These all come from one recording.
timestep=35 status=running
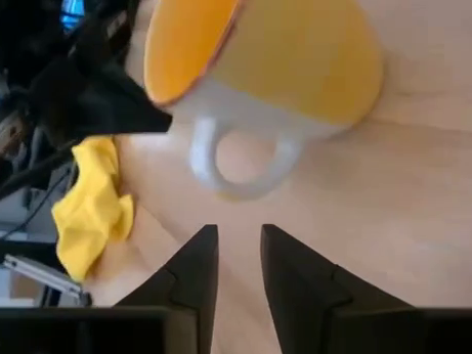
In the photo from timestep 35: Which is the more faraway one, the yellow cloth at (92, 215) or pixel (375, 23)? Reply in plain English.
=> Probably the yellow cloth at (92, 215).
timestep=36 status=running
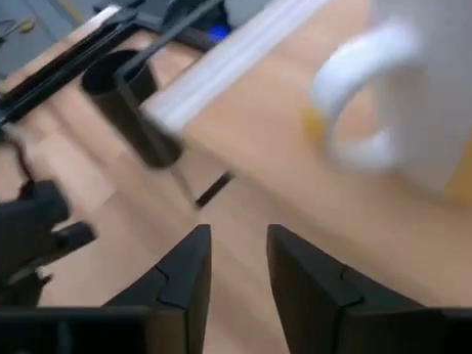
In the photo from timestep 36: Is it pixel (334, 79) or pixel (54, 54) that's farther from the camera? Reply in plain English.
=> Pixel (54, 54) is further.
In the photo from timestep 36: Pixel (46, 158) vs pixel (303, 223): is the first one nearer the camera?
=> nope
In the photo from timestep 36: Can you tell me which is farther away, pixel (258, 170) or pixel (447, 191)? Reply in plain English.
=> It would be pixel (258, 170).
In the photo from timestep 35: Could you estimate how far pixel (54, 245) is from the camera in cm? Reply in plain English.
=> Close to 60.8 centimetres.
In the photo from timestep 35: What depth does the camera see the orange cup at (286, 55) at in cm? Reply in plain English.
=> I'd say 12.3 centimetres.
